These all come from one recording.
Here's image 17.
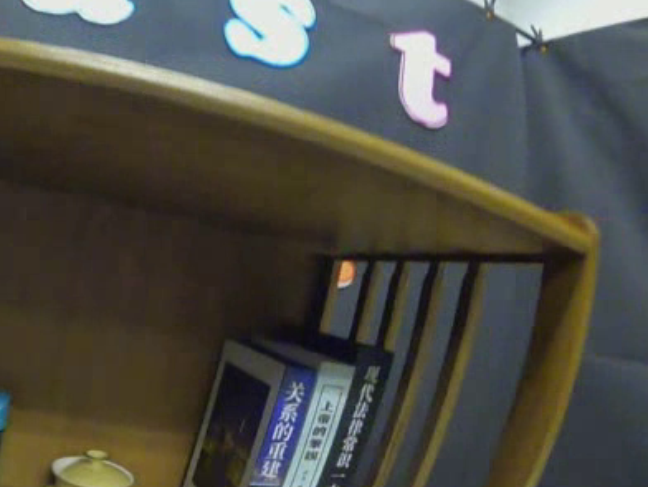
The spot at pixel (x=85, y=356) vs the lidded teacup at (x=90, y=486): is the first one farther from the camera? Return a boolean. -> true
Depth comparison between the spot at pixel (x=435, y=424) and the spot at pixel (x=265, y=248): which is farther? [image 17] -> spot at pixel (x=265, y=248)
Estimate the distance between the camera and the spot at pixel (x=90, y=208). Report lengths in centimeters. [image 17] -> 51.7
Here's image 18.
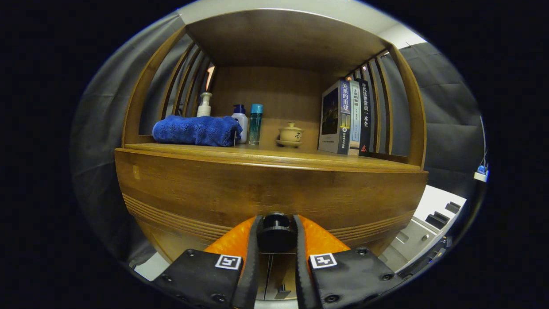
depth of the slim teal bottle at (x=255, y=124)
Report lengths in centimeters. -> 46.5
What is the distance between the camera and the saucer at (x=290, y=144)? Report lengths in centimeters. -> 45.2
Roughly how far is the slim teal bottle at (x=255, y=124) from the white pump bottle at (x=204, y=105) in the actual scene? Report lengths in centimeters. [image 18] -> 19.7
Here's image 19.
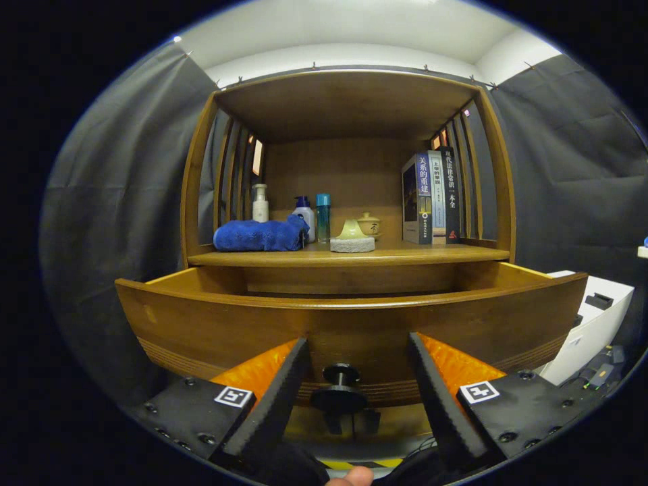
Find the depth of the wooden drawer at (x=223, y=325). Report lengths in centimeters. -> 15.8
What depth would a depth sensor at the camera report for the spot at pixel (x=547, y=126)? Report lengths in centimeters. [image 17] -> 152.5
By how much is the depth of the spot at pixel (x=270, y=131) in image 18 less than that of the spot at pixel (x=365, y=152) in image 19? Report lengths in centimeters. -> 11.4
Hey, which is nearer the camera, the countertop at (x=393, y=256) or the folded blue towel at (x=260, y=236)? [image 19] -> countertop
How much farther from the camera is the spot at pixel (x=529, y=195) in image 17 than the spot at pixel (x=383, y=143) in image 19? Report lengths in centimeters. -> 86.2
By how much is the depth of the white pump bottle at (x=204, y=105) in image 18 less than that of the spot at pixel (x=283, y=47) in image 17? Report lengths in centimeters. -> 78.2
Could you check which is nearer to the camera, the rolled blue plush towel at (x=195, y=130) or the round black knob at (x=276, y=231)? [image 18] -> round black knob
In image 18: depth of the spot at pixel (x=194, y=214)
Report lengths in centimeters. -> 14.8
